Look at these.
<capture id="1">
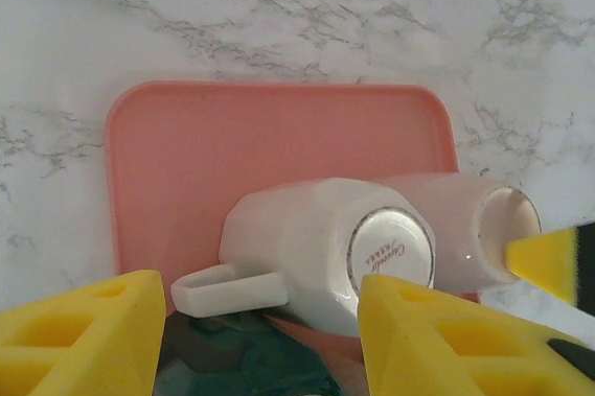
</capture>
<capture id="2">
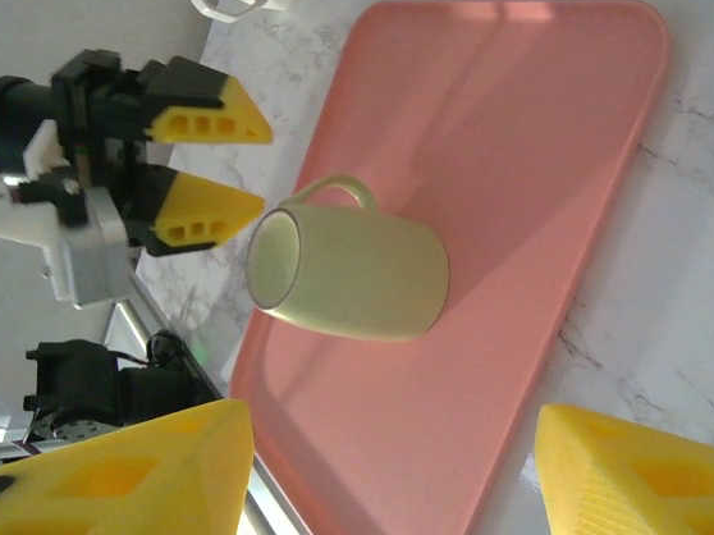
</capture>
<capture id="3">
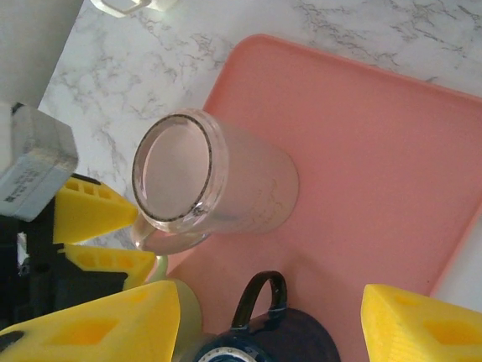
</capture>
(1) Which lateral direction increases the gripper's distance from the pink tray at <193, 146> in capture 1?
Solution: right
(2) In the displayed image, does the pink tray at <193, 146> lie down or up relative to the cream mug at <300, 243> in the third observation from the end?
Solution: up
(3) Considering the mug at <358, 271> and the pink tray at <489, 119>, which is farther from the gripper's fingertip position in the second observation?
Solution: the pink tray
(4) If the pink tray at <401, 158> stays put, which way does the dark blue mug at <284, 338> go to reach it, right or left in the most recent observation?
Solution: right
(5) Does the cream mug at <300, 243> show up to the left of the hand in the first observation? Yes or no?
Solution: no
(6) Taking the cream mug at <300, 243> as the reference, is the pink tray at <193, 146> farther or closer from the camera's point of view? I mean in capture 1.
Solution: farther
